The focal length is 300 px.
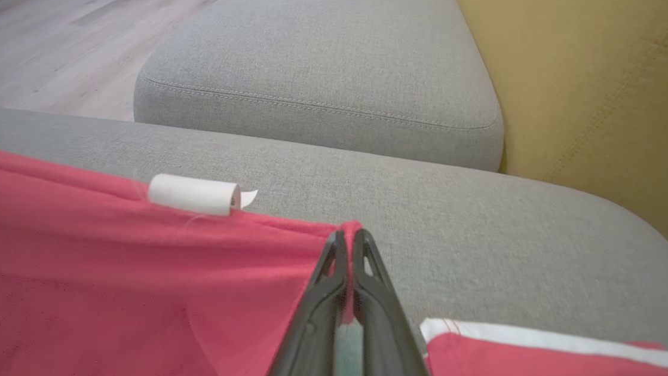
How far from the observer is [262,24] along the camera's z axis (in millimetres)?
483

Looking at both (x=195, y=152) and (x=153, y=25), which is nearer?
(x=195, y=152)

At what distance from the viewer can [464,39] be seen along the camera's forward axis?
555 mm

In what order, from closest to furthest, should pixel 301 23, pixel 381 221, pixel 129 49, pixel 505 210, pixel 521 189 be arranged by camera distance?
pixel 381 221, pixel 505 210, pixel 521 189, pixel 301 23, pixel 129 49

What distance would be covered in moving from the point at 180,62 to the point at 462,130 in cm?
39.2

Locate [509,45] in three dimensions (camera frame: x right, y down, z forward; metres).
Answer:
(0.290, -0.235, 0.490)

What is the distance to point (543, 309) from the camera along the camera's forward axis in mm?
170

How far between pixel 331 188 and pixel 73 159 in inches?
7.93

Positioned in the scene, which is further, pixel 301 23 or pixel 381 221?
pixel 301 23

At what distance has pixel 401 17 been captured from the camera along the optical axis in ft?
1.844

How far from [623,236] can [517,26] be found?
0.389 m

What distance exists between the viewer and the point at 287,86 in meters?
0.400

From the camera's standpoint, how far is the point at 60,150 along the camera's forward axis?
242mm

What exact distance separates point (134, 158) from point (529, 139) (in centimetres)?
45.5

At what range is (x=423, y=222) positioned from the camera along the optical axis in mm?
213

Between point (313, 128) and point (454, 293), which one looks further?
point (313, 128)

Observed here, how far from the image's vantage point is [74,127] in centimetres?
27.5

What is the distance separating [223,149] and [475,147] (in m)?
0.318

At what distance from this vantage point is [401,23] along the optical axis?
0.537m

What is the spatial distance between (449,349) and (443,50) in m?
0.493

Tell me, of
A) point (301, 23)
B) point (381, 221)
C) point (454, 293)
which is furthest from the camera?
point (301, 23)

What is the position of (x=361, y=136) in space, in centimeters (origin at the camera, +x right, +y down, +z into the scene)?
(3.6, -6.7, 39.3)

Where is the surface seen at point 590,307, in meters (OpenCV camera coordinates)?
(0.166, 0.077, 0.173)
